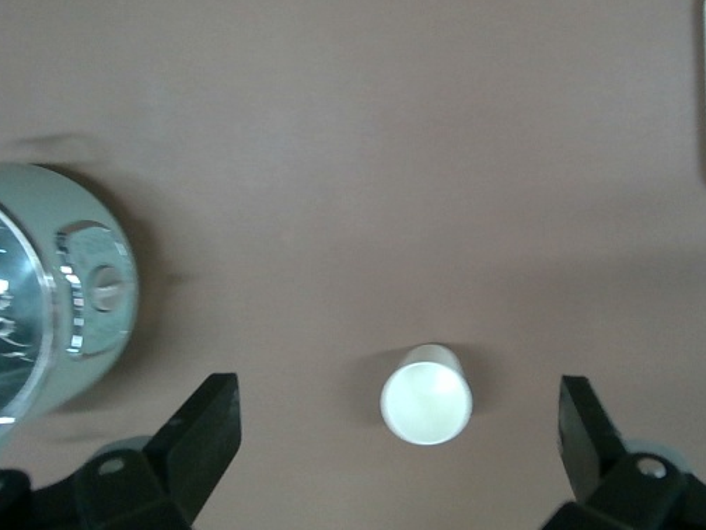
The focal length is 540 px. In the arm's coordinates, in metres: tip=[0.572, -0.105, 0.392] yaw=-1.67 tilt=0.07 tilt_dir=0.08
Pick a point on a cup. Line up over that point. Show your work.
Cup: at (426, 397)
Where the gripper would land: (429, 252)
Error right in the picture ≈ -0.003 m
Error up in the picture ≈ -0.119 m
Picture right, in the arm's axes = (cos(yaw), sin(yaw)) = (cos(-1.67), sin(-1.67)) = (-0.099, -0.995)
Picture up, in the arm's axes = (-sin(yaw), cos(yaw)) = (0.995, -0.099)
Move = error right * picture right + error up * picture up = -0.003 * (-0.099, -0.995) + (-0.119) * (0.995, -0.099) = (-0.118, 0.015) m
Goal = tip + move = (0.572, -0.105) + (-0.118, 0.015) = (0.454, -0.090) m
Length of the move = sqrt((-0.118)^2 + 0.015^2) = 0.119 m
Lined up before the move (within 0.02 m)? 0.119 >= 0.02, so no
